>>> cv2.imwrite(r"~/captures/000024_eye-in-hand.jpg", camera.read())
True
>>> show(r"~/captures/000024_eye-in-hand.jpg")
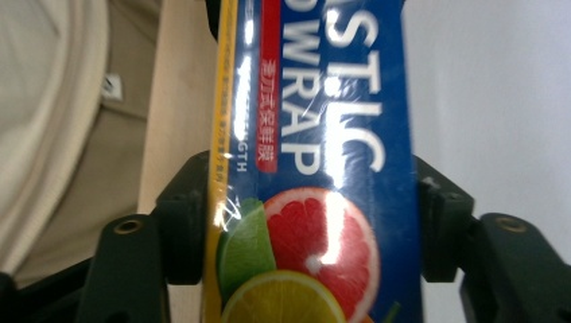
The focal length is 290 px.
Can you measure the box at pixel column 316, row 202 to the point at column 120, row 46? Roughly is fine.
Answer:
0.19 m
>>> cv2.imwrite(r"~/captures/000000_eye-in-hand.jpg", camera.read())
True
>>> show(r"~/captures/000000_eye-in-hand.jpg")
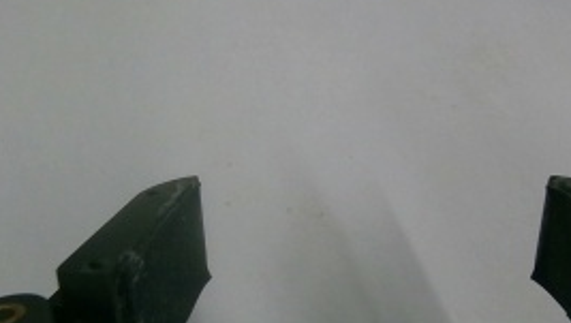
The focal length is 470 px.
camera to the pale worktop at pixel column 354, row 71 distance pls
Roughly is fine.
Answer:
0.17 m
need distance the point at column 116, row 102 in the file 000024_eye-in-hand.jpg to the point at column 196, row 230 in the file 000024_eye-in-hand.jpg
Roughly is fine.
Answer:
0.15 m
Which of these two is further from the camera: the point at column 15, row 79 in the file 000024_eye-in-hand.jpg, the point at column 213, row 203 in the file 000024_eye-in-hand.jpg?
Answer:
the point at column 15, row 79 in the file 000024_eye-in-hand.jpg
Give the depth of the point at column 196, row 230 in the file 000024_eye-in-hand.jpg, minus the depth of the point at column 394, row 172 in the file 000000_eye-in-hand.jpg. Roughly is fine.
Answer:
-0.08 m
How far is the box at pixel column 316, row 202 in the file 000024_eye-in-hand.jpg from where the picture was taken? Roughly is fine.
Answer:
0.07 m
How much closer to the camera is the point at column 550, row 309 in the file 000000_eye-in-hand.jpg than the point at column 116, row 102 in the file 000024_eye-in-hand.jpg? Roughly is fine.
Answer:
0.06 m
